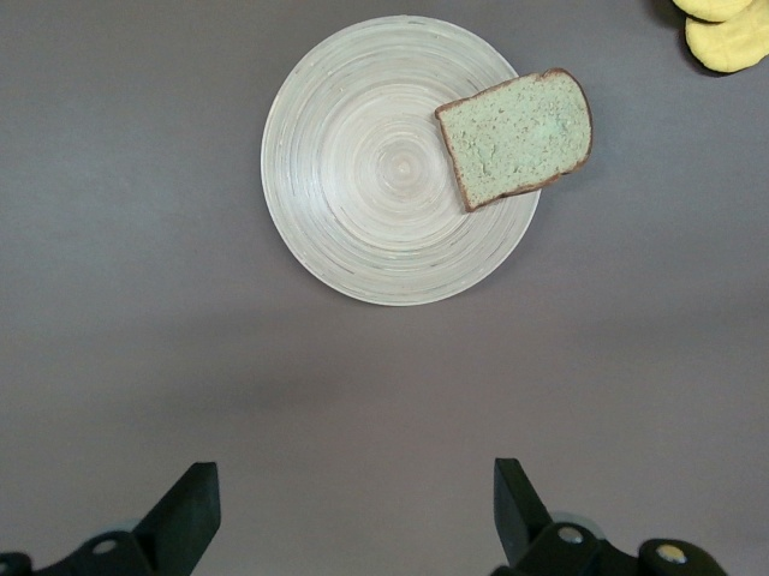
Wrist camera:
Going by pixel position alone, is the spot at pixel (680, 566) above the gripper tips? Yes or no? no
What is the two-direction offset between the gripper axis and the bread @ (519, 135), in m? right: 0.145 meters and up: 0.197 meters
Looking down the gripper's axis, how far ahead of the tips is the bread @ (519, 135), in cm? about 33.2 centimeters
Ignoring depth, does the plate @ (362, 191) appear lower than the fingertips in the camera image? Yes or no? no
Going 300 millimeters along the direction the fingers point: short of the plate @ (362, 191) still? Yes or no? yes
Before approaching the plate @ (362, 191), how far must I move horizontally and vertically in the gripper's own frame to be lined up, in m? left: 0.020 meters and up: 0.145 meters
